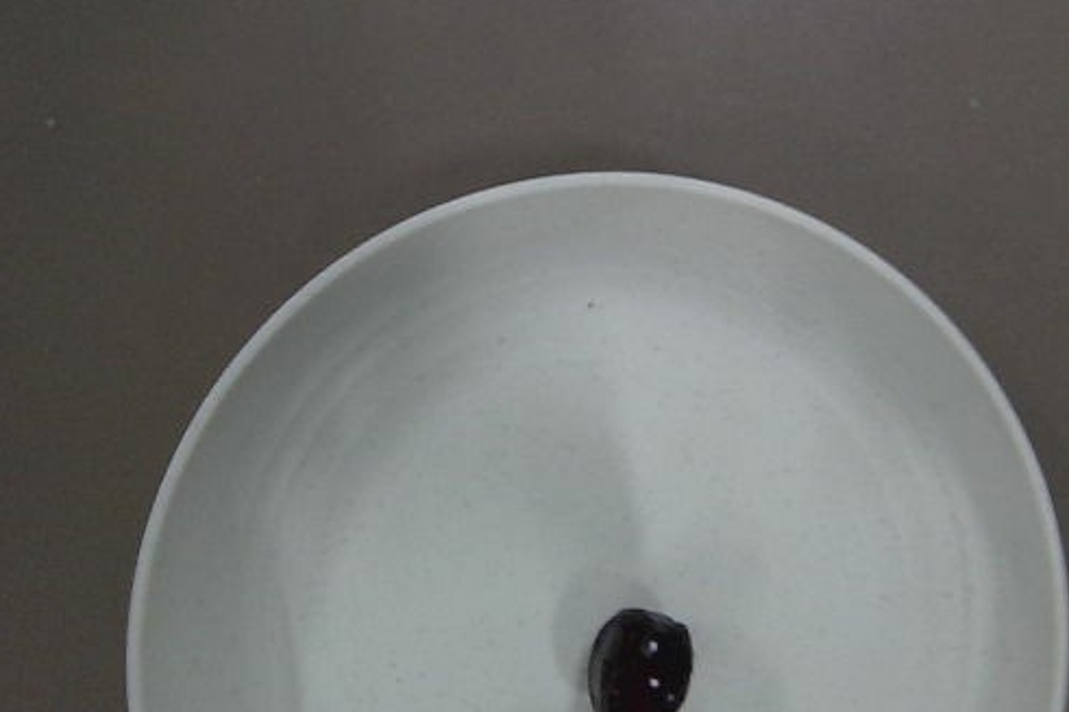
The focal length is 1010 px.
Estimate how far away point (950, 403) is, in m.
0.232
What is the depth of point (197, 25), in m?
0.243
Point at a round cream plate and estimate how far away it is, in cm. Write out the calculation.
Location: (471, 447)
Edge pixels: (153, 506), (1050, 506)
Apparent size = 1050 - 153 = 897 px
True size ≈ 19.1 cm
Distance from the camera = focal length * true size / apparent size = 1010 * 19.1 / 897 = 21.5 cm
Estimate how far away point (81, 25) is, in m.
0.241
